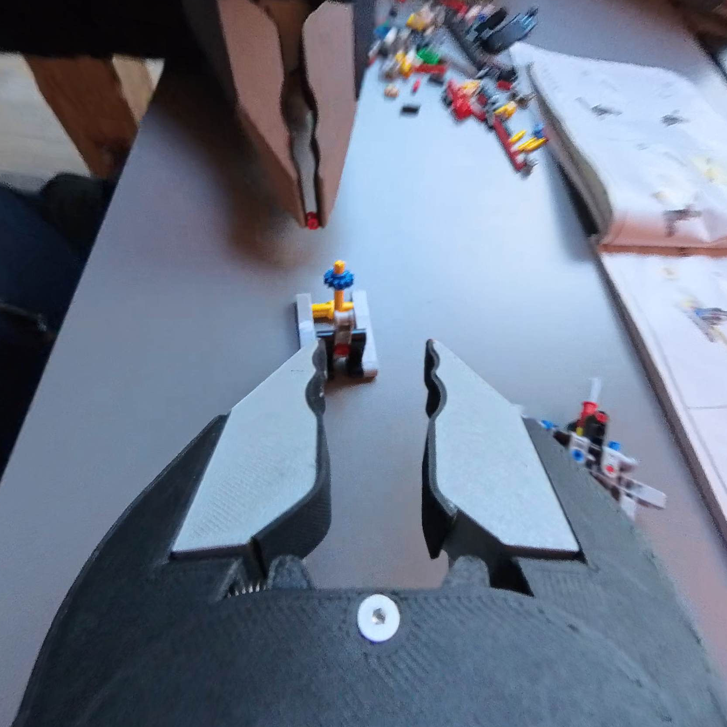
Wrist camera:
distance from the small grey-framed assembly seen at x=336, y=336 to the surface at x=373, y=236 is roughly 106 millimeters
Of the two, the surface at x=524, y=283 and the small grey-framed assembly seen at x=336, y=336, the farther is the surface at x=524, y=283.
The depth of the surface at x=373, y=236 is 241 millimeters.
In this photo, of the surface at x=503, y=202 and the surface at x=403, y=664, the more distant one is the surface at x=503, y=202.
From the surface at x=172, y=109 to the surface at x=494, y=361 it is 293 millimeters.
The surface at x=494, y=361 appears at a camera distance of 209 millimeters.
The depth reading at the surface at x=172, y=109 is 271 millimeters.
